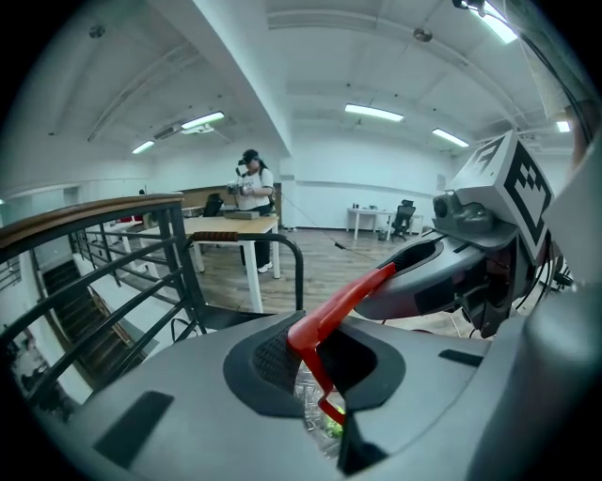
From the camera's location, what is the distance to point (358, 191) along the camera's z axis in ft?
13.164

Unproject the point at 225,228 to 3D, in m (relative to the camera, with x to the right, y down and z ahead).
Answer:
(-0.605, -0.089, 0.966)

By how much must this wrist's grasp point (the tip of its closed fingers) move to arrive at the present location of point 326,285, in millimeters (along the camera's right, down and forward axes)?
(224, 474, 1527)

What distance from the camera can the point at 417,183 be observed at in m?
3.729

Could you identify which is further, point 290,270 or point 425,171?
point 425,171

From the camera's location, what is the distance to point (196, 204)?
4.218 m

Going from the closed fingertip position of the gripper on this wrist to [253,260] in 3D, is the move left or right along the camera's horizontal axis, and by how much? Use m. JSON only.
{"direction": "left", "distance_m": 0.360}

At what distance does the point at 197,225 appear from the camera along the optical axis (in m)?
1.055

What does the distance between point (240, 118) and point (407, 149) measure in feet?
16.016

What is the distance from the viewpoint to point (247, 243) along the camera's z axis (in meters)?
0.837

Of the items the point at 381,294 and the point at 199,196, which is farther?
the point at 199,196

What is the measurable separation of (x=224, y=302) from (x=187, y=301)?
2.137 feet

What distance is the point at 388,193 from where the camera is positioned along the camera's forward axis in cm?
394.2

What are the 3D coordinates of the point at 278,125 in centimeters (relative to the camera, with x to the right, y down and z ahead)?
(-50.2, -204.7, 209.1)

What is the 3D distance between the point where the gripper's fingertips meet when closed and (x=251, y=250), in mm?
835

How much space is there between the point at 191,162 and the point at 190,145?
672 millimetres

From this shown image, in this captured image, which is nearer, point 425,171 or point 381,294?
point 381,294

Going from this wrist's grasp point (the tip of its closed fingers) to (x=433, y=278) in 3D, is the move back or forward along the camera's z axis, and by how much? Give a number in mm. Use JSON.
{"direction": "back", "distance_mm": 36}

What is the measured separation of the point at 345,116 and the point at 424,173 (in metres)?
3.050

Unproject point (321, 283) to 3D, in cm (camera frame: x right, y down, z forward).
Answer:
(16.7, 51.2, 166.8)

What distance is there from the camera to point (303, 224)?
4.450 meters

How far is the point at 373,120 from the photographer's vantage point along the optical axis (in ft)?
9.661

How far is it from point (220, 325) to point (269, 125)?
102.29 inches

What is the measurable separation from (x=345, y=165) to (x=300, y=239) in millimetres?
2517

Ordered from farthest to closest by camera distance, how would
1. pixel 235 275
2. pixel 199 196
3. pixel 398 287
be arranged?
pixel 199 196 → pixel 235 275 → pixel 398 287

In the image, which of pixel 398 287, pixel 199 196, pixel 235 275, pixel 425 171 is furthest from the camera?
pixel 199 196

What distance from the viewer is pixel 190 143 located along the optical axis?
11.738 feet
